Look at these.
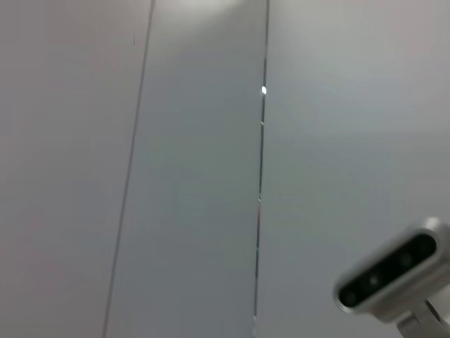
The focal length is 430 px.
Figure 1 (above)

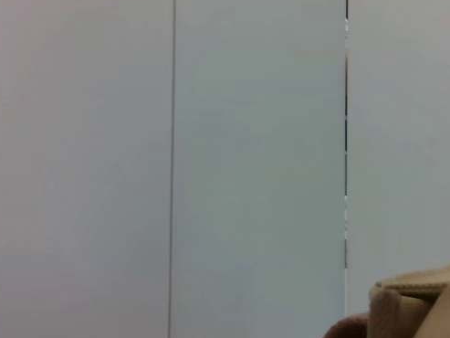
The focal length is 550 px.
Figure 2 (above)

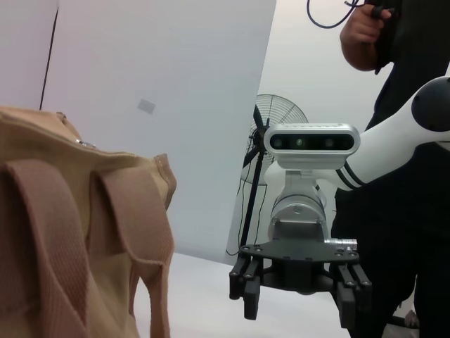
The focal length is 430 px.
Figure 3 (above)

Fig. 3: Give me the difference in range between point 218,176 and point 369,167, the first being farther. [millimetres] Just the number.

242

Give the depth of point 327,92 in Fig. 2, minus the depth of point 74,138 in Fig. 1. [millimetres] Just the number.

382

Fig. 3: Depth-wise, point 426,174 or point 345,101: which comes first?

point 426,174

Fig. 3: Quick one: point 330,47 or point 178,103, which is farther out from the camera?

point 330,47

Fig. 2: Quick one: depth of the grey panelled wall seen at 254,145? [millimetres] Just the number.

652

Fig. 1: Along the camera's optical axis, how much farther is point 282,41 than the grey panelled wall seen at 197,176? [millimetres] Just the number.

312

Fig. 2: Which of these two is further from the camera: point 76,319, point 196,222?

point 196,222

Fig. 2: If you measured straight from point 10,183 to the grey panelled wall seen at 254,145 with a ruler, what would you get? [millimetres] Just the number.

314

